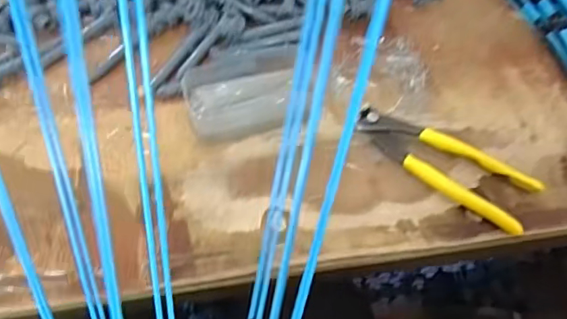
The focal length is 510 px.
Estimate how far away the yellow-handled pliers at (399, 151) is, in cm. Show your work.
Edges: (365, 105), (534, 192)
Real size across the line of sight ≈ 16.5 cm
Apparent size = sqrt((534 - 365)^2 + (192 - 105)^2) = 190 px
Depth = focal length * real size / apparent size = 510 * 16.5 / 190 = 44.3 cm
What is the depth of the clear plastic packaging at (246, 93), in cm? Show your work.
Edges: (181, 86), (291, 86)
Real size across the line of sight ≈ 10.2 cm
Apparent size = 291 - 181 = 110 px
Depth = focal length * real size / apparent size = 510 * 10.2 / 110 = 47.3 cm
